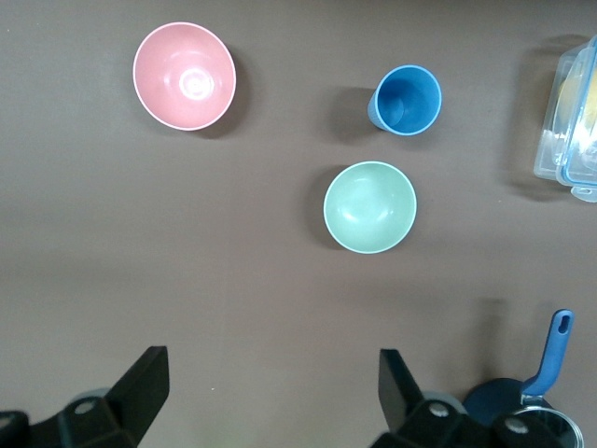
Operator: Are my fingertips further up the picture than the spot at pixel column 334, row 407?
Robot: Yes.
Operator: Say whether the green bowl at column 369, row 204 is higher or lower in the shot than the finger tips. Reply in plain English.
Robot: The green bowl at column 369, row 204 is higher in the shot.
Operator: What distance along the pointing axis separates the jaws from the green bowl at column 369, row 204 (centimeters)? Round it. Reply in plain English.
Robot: Depth-wise, along the approach, the green bowl at column 369, row 204 lies in front of the fingers by 41 cm.
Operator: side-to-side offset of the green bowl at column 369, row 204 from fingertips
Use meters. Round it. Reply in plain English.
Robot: The lateral offset of the green bowl at column 369, row 204 from the gripper fingertips is 0.12 m to the right.
